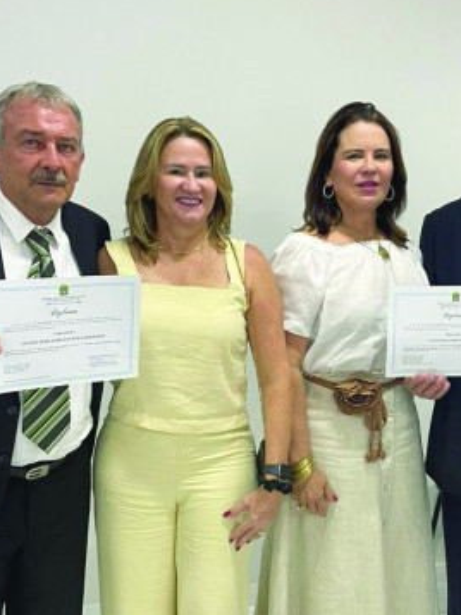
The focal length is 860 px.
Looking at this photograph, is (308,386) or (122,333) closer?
(122,333)

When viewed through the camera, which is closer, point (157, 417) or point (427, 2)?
point (157, 417)

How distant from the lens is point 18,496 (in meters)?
1.82

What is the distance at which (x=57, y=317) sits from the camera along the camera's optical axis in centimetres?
165

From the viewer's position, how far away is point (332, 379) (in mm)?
2117

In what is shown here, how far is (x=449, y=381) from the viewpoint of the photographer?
2167 millimetres

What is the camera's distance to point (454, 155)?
3.08 meters

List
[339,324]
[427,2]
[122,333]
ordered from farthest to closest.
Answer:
[427,2]
[339,324]
[122,333]

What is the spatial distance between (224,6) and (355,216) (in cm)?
104

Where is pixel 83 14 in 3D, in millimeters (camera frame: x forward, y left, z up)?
(2702, 440, 877)

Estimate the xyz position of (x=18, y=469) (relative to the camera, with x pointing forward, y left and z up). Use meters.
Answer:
(1.80, 0.44, -0.34)

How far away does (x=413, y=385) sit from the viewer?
2073 mm

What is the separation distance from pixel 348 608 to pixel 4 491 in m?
0.91

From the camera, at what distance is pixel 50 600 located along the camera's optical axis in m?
1.94

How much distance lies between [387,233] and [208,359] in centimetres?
64

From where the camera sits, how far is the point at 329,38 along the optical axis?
2918mm

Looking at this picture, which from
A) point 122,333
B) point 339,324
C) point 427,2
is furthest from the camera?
point 427,2

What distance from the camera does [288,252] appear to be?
7.00 ft

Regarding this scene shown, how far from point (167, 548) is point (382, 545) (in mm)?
585

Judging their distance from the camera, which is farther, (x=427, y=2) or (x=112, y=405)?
(x=427, y=2)

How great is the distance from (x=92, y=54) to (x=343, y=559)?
5.50 ft

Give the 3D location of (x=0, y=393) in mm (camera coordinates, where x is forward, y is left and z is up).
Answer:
(1658, 435, -165)

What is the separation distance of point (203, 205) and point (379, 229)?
547mm
